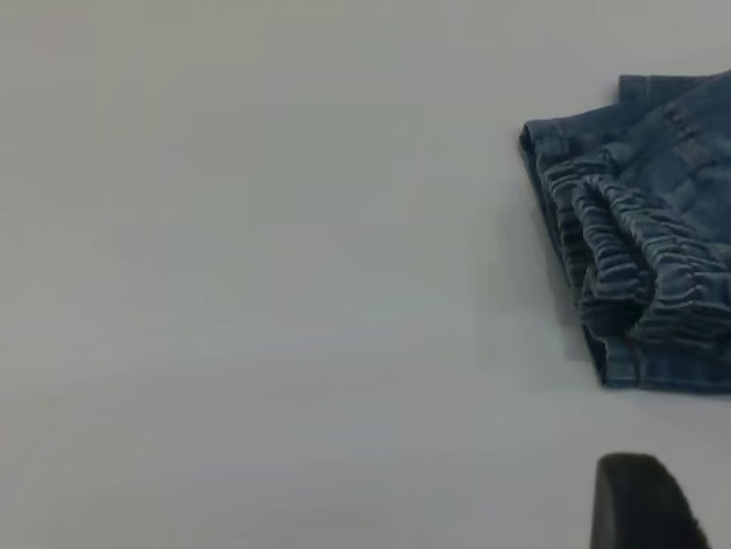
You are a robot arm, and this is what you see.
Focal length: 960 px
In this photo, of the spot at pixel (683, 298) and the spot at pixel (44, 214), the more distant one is the spot at pixel (44, 214).
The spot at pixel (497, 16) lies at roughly 26.3 inches from the camera.
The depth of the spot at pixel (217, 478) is 18.3 inches.
